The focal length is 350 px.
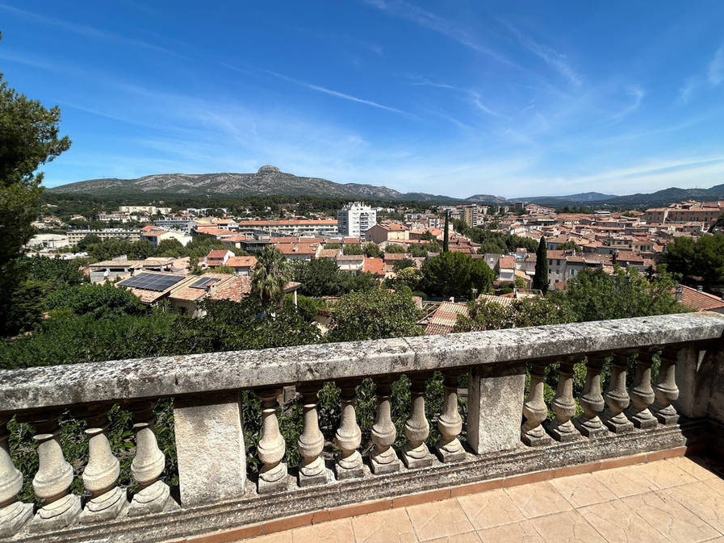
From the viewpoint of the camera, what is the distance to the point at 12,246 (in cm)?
937

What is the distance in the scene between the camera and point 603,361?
7.66 ft

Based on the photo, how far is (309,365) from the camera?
182 cm

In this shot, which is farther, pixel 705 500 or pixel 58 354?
pixel 58 354

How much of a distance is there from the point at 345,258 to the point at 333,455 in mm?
54342

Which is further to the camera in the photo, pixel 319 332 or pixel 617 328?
pixel 319 332

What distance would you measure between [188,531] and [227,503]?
0.21 m

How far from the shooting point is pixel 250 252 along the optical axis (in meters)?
79.8

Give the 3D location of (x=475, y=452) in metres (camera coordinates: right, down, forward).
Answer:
(0.72, 1.14, 2.25)

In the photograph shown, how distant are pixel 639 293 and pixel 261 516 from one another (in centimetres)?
1637

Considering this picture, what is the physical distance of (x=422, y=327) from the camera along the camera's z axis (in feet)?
50.9

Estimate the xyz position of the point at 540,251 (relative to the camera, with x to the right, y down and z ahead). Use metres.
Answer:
(23.38, -2.70, 45.16)

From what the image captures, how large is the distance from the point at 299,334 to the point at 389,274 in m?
42.2

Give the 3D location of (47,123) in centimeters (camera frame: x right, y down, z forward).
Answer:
(-847, -399, 931)

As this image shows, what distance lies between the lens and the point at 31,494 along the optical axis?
12.4 ft

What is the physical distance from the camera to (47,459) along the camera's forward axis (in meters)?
1.74

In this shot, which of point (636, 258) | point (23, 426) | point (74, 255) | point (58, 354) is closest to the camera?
point (23, 426)

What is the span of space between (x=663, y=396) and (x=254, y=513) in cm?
287

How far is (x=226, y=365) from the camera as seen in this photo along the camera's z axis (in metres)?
1.76

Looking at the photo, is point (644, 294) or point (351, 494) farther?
point (644, 294)

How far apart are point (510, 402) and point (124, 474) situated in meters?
4.14

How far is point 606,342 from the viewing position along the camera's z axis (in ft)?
7.26

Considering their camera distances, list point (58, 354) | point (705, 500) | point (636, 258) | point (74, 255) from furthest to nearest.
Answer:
point (74, 255)
point (636, 258)
point (58, 354)
point (705, 500)
